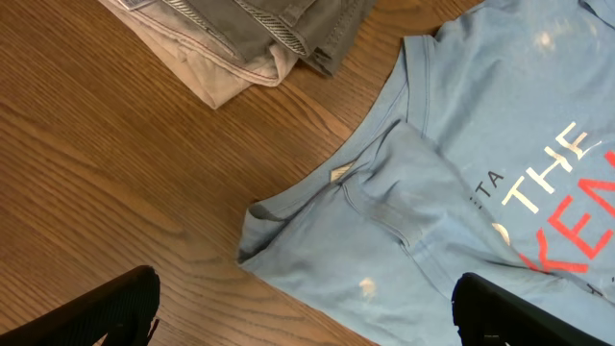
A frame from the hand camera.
Q1. Camera distance of the surface at (233, 263)?
A1. 28.0cm

Q2. Camera distance of the surface at (522, 181)?
A2. 27.8cm

Q3. Camera distance of the surface at (303, 153)?
A3. 27.7cm

Q4. Camera distance of the surface at (44, 70)?
A4. 27.1cm

Q5. Camera distance of the surface at (305, 265)?
A5. 27.6cm

Q6. Camera distance of the surface at (76, 109)?
A6. 27.3cm

Q7. Measure how far the surface at (305, 265) and the surface at (303, 153) are from each other.
A7. 9.9cm

Q8. How distant is the surface at (233, 263) from the surface at (76, 109)?
A8. 19.5cm

